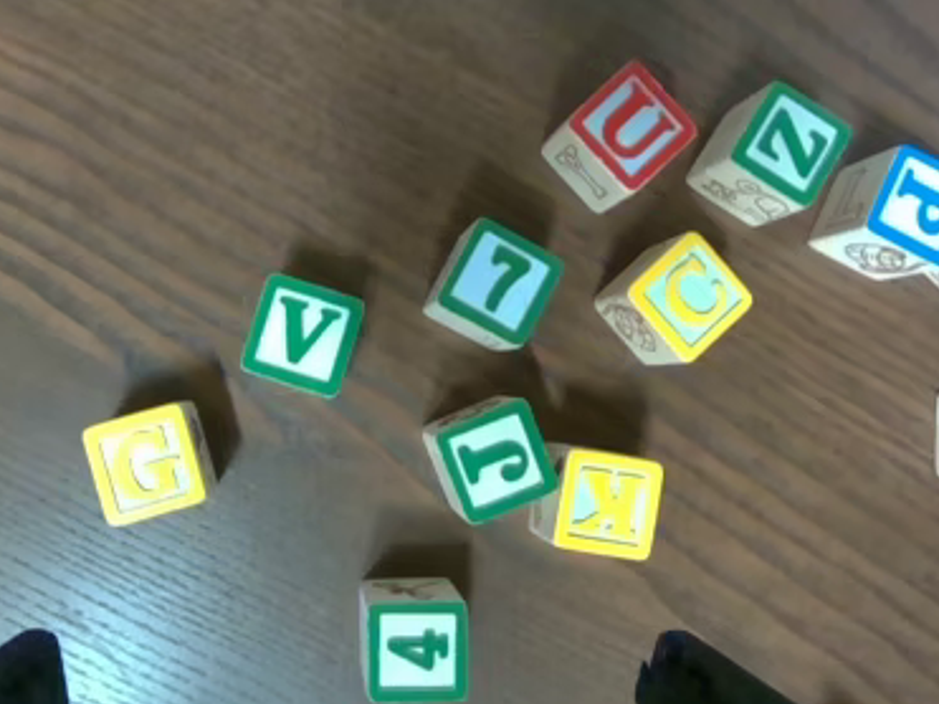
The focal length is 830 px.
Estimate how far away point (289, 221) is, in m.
0.273
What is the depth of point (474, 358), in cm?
27.6
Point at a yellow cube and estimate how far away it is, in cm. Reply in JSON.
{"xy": [148, 446], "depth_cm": 24.1}
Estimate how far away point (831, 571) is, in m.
0.282
